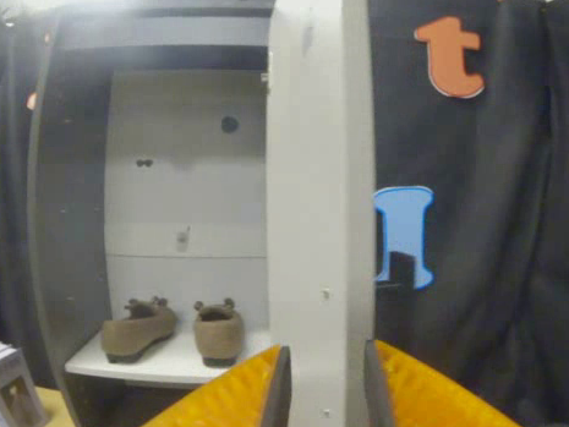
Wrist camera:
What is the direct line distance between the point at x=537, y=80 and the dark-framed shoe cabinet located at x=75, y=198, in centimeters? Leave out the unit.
115.4

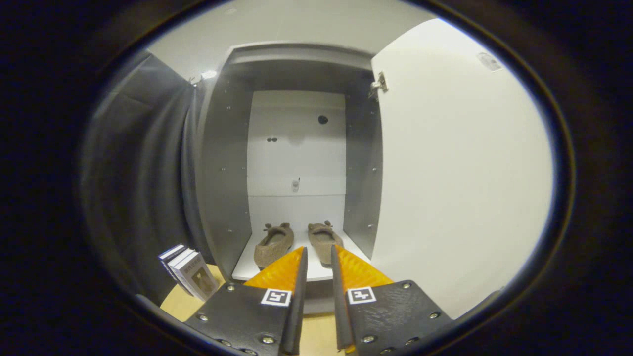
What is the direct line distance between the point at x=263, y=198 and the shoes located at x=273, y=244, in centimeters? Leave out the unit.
25.4

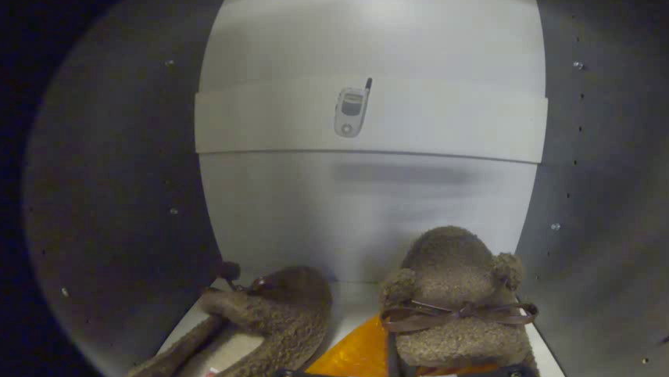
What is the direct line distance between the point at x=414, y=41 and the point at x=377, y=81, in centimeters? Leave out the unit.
5.5

